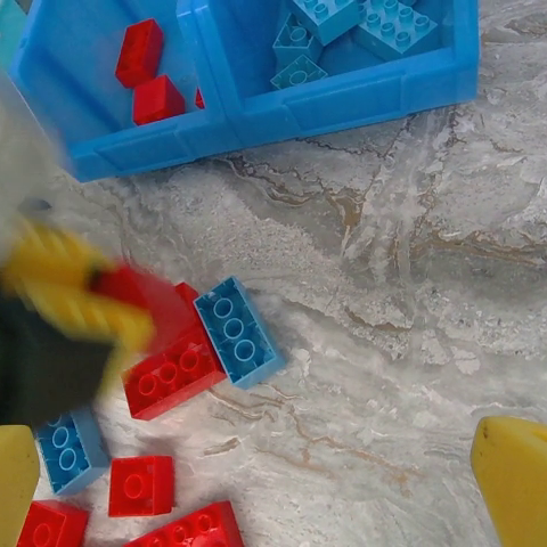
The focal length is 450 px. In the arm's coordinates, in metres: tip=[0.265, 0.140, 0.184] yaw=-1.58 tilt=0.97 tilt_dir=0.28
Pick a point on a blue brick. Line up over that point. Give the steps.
Blue brick: pixel (246, 350)
Where the gripper would land: (379, 473)
Offset right in the image ≈ -0.066 m
Offset up in the image ≈ 0.069 m
Image right, in the arm's axes = (cos(yaw), sin(yaw)) = (cos(-1.58), sin(-1.58)) = (-0.009, -1.000)
Image up, in the arm's axes = (-sin(yaw), cos(yaw)) = (1.000, -0.009)
Move = offset right × image right + offset up × image up = -0.066 × (-0.009, -1.000) + 0.069 × (1.000, -0.009) = (0.070, 0.065) m
Target = tip + move = (0.265, 0.140) + (0.070, 0.065) = (0.335, 0.205) m
Distance to move = √(0.070² + 0.065²) = 0.096 m
Lined up before the move (within 0.02 m)? 0.096 ≥ 0.02, so no
